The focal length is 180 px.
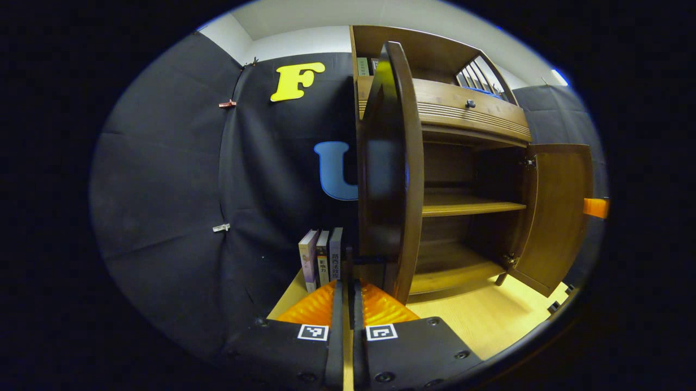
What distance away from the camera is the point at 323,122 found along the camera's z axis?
0.75 meters

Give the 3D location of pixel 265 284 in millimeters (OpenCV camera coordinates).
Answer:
(-524, 627, 893)

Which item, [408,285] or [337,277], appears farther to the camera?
[337,277]

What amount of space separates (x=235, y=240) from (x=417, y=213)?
970 millimetres

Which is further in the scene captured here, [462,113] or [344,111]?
[344,111]

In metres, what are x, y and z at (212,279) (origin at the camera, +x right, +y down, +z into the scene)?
(-0.692, 0.475, 0.592)

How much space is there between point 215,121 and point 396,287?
98.4cm

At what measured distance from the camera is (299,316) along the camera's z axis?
0.07m

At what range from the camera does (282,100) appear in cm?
72.2

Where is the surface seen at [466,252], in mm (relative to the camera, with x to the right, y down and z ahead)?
(548, 282, 629)

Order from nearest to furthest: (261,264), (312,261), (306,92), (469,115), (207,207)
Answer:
(469,115), (312,261), (207,207), (306,92), (261,264)

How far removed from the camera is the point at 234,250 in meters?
0.77

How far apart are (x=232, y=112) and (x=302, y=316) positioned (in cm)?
104.1

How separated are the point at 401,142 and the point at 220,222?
2.992 feet

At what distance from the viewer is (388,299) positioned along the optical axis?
94 mm

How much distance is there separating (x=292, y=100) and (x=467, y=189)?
39.19 inches

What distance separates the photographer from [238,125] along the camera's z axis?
714mm

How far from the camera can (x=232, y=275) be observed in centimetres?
74.1

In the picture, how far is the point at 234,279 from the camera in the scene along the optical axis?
0.74 m

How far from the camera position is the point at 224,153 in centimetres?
69.3

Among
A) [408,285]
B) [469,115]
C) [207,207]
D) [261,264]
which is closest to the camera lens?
[408,285]

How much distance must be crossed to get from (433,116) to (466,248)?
0.70 meters

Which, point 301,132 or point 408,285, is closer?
point 408,285
